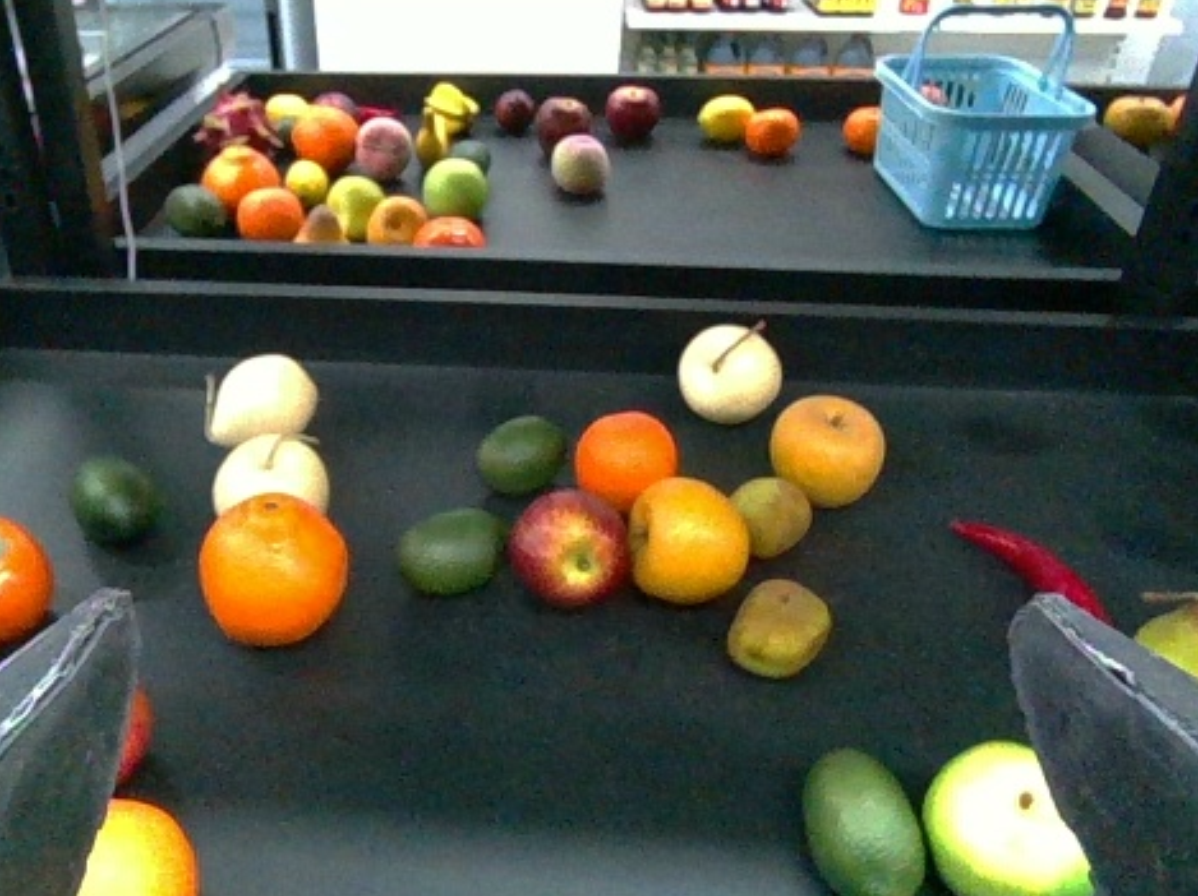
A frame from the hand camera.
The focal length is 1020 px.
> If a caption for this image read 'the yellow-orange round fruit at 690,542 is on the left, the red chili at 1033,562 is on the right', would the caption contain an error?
no
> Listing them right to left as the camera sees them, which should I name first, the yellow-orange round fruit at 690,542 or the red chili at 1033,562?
the red chili
